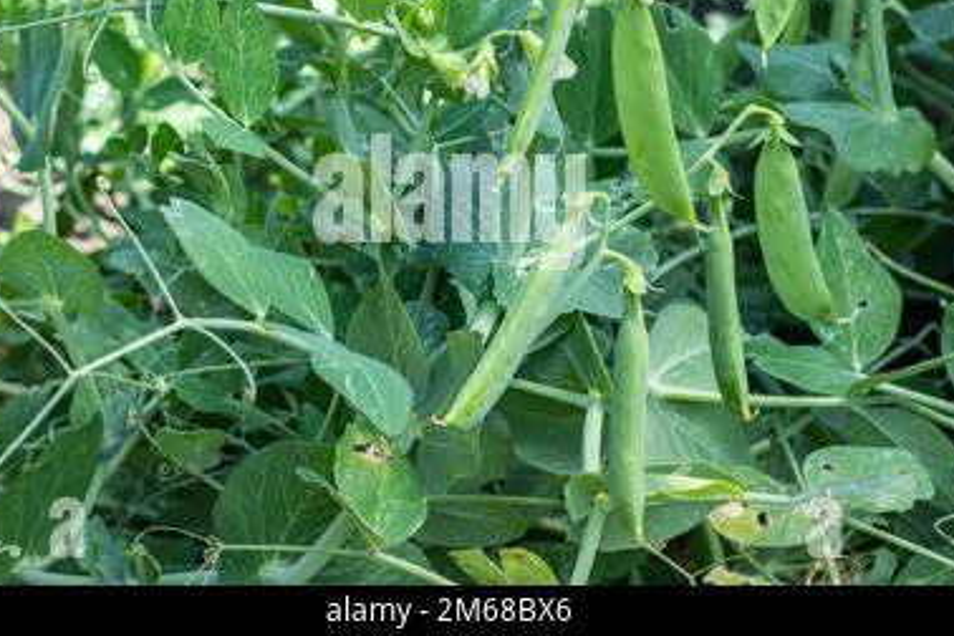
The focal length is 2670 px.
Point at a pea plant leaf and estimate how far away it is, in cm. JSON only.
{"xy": [248, 268], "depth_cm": 79.7}
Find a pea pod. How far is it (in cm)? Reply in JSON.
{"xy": [629, 417], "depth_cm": 78.5}
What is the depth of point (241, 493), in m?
0.844
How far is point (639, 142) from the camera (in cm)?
78.1
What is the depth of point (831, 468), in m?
0.853
